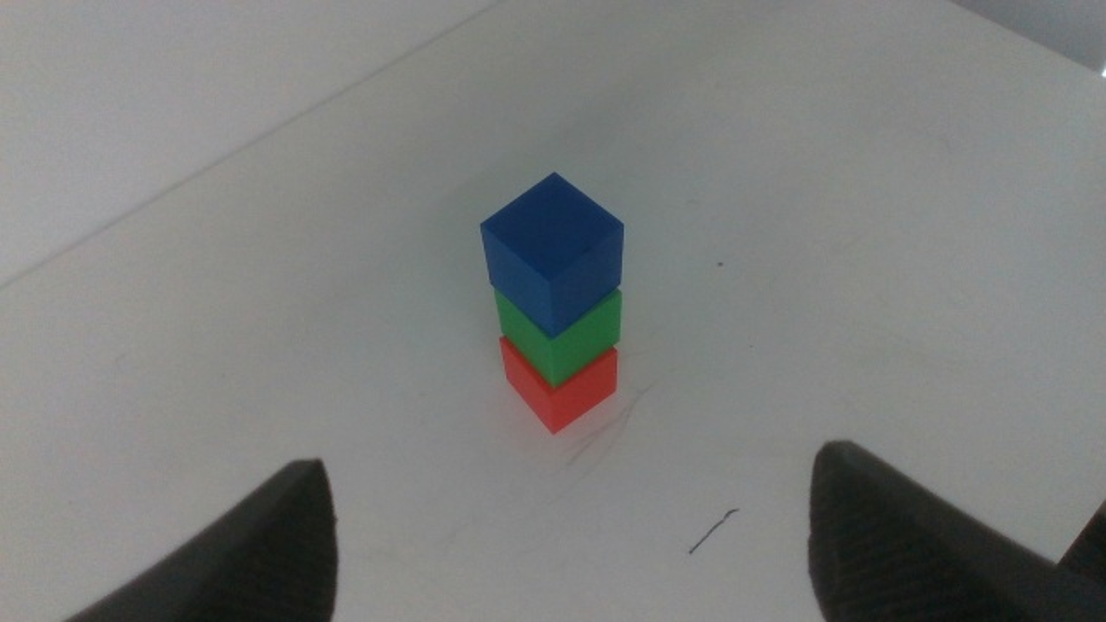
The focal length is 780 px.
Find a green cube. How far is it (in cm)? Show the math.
Pixel: (559, 355)
Edge pixels: (508, 338), (617, 338)
Apparent span = 617 - 508 = 109 px
Actual span: about 6.0 cm
Distance = focal length * actual span / apparent span = 780 * 6.0 / 109 = 42.9 cm
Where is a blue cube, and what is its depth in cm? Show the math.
Pixel: (550, 235)
Edge pixels: (513, 200), (597, 303)
Apparent span = sqrt((597 - 513)^2 + (303 - 200)^2) = 133 px
Actual span: about 6.6 cm
Distance = focal length * actual span / apparent span = 780 * 6.6 / 133 = 38.7 cm
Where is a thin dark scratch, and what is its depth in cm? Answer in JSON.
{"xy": [731, 512], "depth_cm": 45.1}
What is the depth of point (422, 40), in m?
0.675
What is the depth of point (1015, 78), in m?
0.633
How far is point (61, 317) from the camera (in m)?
0.576
